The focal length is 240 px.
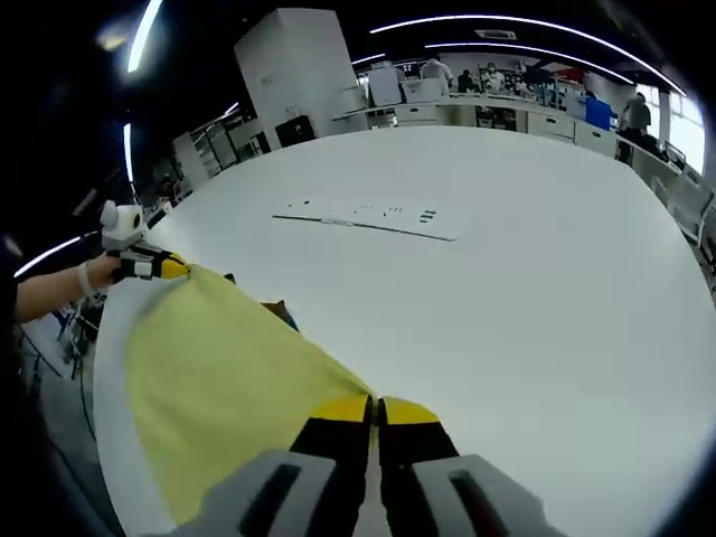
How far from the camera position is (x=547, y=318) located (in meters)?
0.136

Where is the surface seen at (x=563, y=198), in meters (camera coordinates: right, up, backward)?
(0.266, 0.120, -0.232)

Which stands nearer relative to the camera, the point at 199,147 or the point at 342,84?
the point at 342,84

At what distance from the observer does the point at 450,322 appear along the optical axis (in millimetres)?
157

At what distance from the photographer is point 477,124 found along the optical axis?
3.248 meters

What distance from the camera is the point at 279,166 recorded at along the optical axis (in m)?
0.674

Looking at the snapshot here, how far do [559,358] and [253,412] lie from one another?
0.675ft

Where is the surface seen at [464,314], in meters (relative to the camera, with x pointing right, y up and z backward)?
(0.066, -0.022, -0.159)

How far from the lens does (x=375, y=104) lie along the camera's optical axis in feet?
5.885

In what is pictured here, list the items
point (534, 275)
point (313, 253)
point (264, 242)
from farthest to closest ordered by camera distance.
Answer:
point (264, 242) > point (313, 253) > point (534, 275)

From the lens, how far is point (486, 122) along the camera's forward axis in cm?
315.3

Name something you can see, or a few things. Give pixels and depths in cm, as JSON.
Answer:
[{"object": "garment", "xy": [224, 380], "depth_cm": 14.5}]

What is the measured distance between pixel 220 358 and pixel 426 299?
177 mm

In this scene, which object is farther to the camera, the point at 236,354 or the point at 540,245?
the point at 540,245

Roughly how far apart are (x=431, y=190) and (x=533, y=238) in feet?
0.511

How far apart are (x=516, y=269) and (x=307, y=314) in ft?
0.600

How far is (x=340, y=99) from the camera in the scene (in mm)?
1851

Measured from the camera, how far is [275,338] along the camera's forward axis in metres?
0.171
